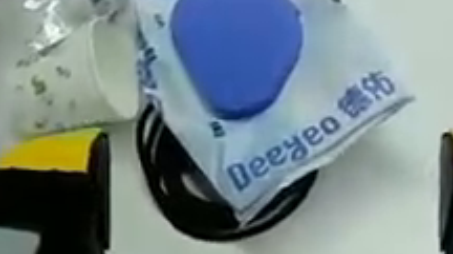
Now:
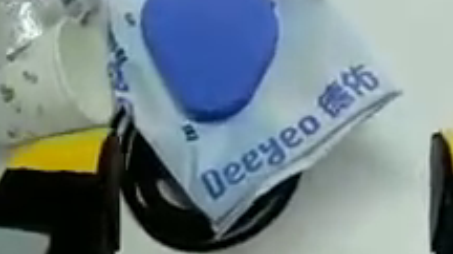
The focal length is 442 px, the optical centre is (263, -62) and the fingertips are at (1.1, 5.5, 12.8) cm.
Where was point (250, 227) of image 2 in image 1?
[271, 218]
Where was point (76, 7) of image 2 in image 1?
[104, 6]
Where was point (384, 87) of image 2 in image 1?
[400, 92]
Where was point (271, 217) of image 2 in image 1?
[289, 210]
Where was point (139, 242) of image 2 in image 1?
[162, 230]
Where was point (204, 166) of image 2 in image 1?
[230, 160]
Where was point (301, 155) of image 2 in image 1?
[322, 152]
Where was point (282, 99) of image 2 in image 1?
[304, 101]
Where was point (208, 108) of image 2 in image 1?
[235, 107]
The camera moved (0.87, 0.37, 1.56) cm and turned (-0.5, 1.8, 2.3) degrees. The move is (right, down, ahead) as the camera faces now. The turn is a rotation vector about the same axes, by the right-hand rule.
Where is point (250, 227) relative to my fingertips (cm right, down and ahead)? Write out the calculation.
Match in image 1: (271, 218)
Lens distortion: too large to triangulate
Depth ~ 17.8 cm
Right of the camera ~ -0.6 cm
Down from the camera ~ 13.8 cm
From the fingertips = (right, down, depth) - fingertips = (-0.6, 13.8, 17.8) - (1.1, 5.5, 12.8) = (-1.7, 8.3, 5.0) cm
Would closing now pinch that exact spot? no
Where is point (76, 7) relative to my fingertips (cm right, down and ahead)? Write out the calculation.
Match in image 1: (104, 6)
Lens distortion: too large to triangulate
Depth ~ 32.6 cm
Right of the camera ~ -14.9 cm
Down from the camera ~ 5.5 cm
From the fingertips = (right, down, depth) - fingertips = (-14.9, 5.5, 32.6) - (1.1, 5.5, 12.8) = (-16.0, 0.0, 19.8) cm
Would closing now pinch that exact spot? no
